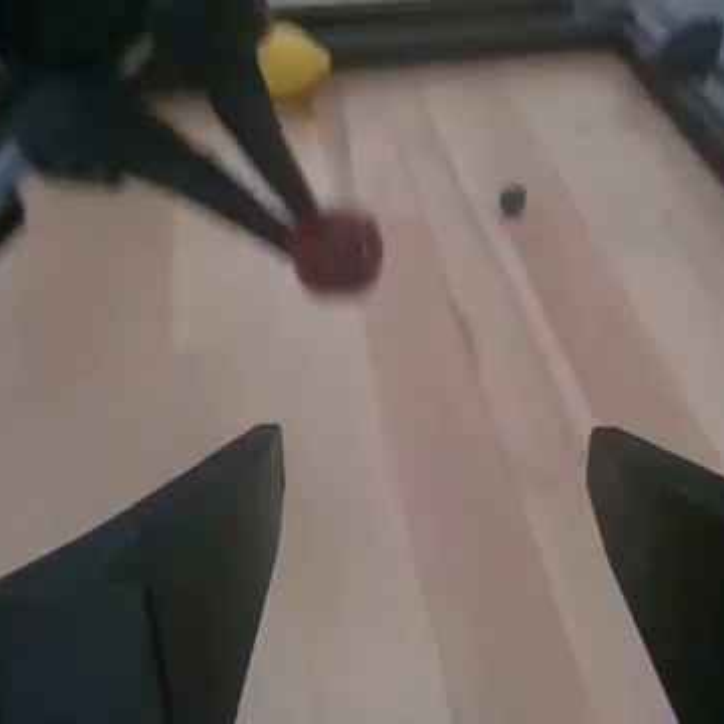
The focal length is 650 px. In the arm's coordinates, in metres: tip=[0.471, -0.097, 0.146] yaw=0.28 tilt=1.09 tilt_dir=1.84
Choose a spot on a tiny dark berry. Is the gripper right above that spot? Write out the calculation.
Tiny dark berry: pixel (511, 200)
Where the gripper would land: (385, 704)
Offset right in the picture ≈ 0.075 m
Offset up in the picture ≈ 0.257 m
Picture right, in the arm's axes = (cos(yaw), sin(yaw)) = (cos(0.28), sin(0.28)) = (0.961, 0.276)
Picture up, in the arm's axes = (-sin(yaw), cos(yaw)) = (-0.276, 0.961)
Move = offset right × picture right + offset up × picture up = 0.075 × (0.961, 0.276) + 0.257 × (-0.276, 0.961) = (0.001, 0.268) m
New position = tip + move = (0.471, -0.097) + (0.001, 0.268) = (0.472, 0.171) m
Length of the move = √(0.001² + 0.268²) = 0.268 m
Lined up (within 0.02 m)? 0.268 ≥ 0.02, so no
